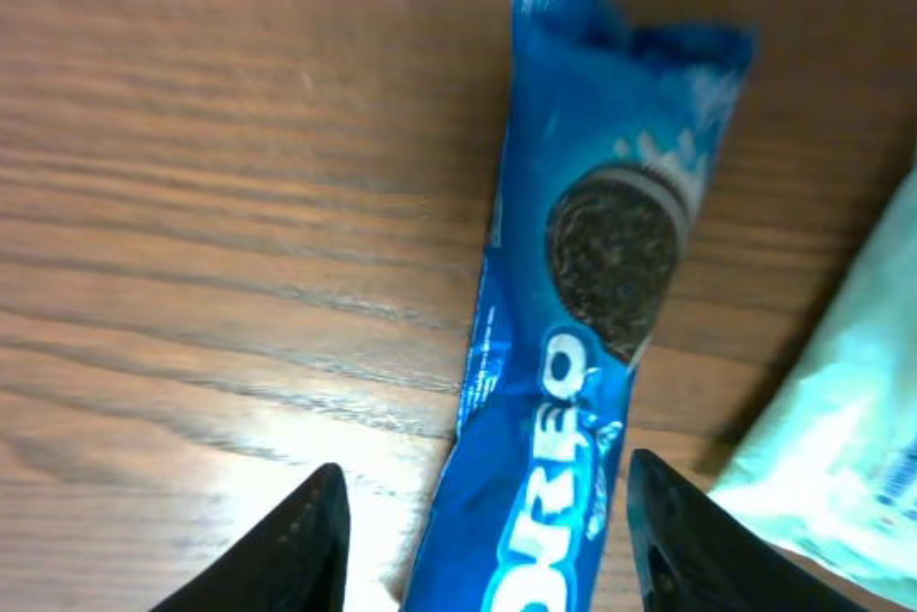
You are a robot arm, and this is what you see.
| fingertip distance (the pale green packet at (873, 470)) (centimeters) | 11.8 |
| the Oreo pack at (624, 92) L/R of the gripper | right |
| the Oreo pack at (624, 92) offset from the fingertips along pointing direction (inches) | 2.1 |
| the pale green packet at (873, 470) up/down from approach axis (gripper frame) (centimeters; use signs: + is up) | -2.9 |
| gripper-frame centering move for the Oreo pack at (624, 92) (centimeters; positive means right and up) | (3.1, 6.3) |
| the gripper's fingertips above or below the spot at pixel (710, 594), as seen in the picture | above |
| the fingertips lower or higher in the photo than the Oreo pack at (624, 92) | lower |
